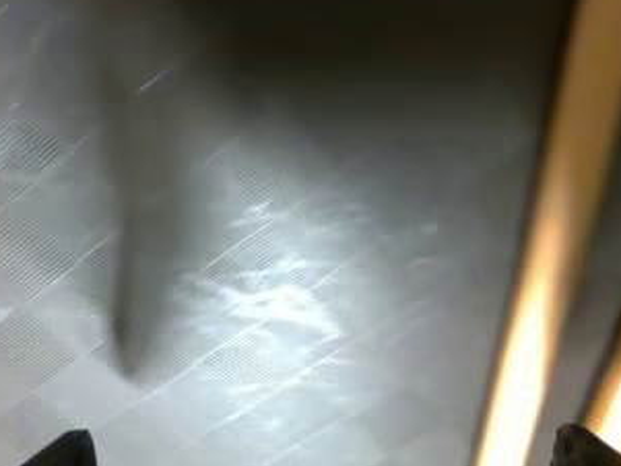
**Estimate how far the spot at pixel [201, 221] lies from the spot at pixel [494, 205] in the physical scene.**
4.2 cm

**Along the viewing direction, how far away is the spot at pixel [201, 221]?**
9.7 cm

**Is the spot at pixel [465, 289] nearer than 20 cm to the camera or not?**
yes

